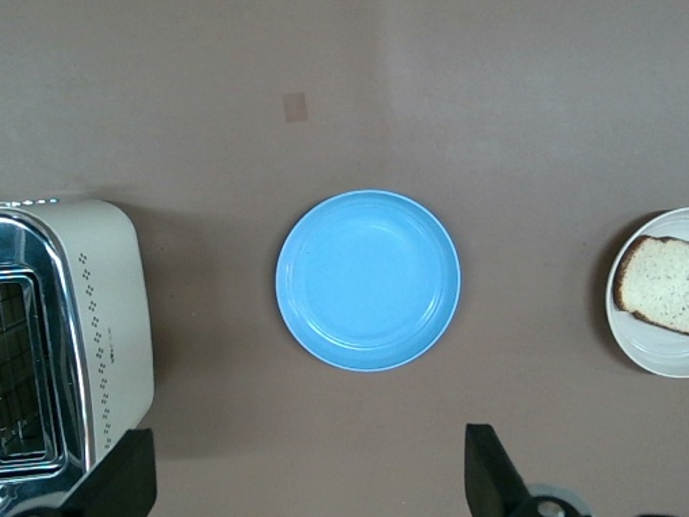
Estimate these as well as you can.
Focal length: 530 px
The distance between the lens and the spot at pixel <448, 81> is 0.560 m.
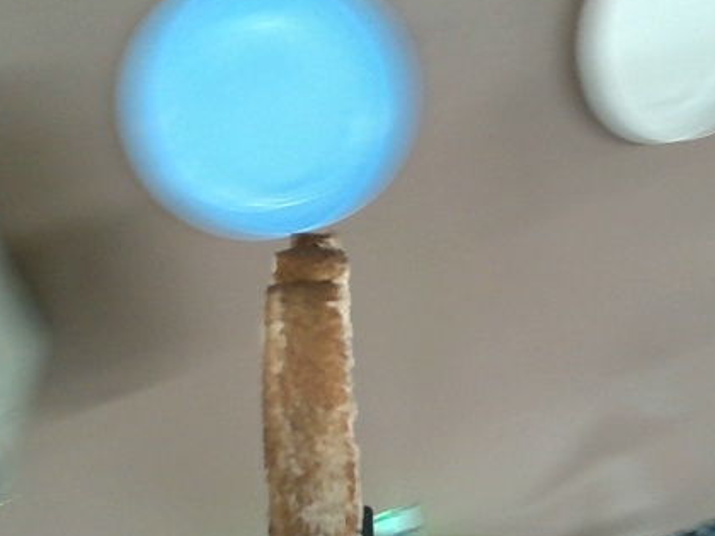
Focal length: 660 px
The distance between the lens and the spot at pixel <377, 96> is 0.523 m.
